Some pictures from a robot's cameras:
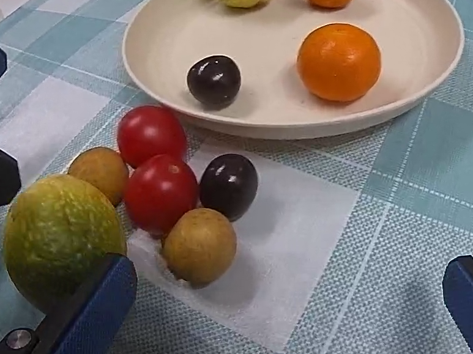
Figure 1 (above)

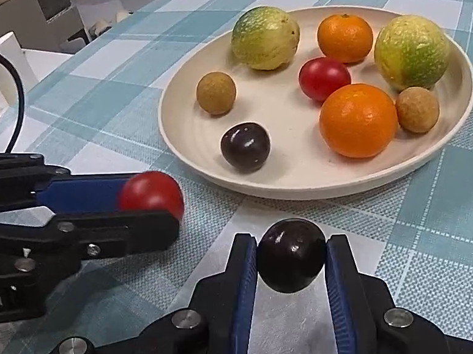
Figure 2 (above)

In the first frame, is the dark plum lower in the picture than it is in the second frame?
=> no
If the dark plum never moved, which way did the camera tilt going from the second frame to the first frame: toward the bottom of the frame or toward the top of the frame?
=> toward the bottom of the frame
